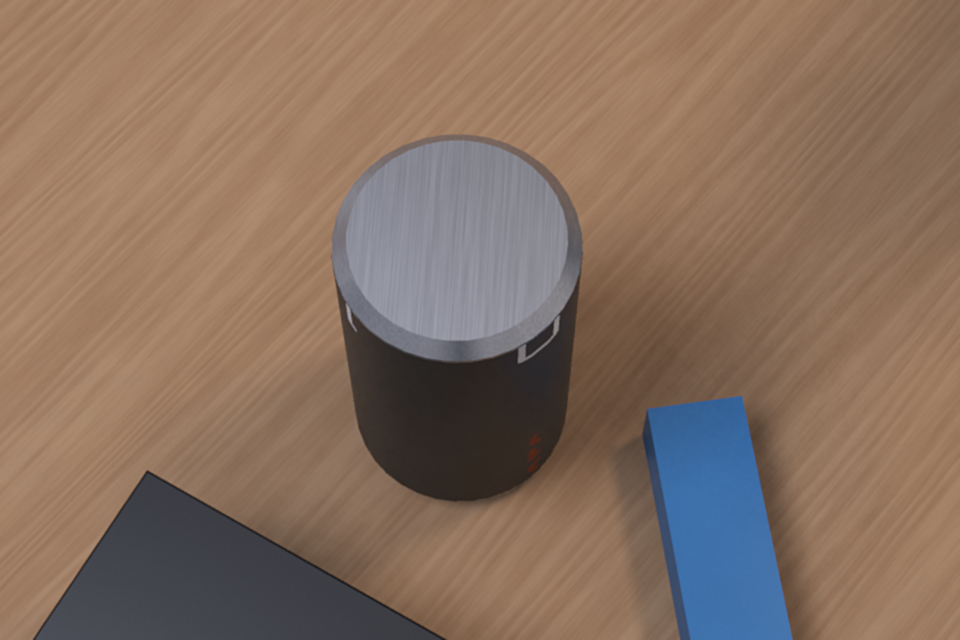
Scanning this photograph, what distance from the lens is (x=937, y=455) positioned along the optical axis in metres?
0.656

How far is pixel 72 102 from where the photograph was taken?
706 mm

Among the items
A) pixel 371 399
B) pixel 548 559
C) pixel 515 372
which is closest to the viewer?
pixel 515 372

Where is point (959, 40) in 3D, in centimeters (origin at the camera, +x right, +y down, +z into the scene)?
(16.2, -9.5, 71.5)

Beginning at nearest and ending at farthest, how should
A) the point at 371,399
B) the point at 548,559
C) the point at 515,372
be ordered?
the point at 515,372 → the point at 371,399 → the point at 548,559

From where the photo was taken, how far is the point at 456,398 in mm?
566

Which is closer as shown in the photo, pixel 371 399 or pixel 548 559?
pixel 371 399

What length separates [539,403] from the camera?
594 millimetres

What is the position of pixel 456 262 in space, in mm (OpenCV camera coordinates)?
(-6, -15, 548)

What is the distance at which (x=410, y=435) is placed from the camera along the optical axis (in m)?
0.601

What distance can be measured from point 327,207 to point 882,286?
182 mm

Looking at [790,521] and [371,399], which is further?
[790,521]

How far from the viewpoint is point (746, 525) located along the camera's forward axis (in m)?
0.624

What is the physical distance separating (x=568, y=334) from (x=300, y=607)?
0.338 feet

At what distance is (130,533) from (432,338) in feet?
0.333

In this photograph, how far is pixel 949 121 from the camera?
70.3 cm

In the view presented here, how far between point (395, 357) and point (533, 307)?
39 millimetres

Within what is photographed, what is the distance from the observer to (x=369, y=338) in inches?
21.69

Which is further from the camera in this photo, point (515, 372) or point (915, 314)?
point (915, 314)

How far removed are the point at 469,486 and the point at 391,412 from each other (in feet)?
0.171

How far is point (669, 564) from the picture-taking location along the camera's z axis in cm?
63.5

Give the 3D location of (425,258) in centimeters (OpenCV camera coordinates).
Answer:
(-1.4, -1.6, 54.9)

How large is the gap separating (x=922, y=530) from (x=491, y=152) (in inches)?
7.55
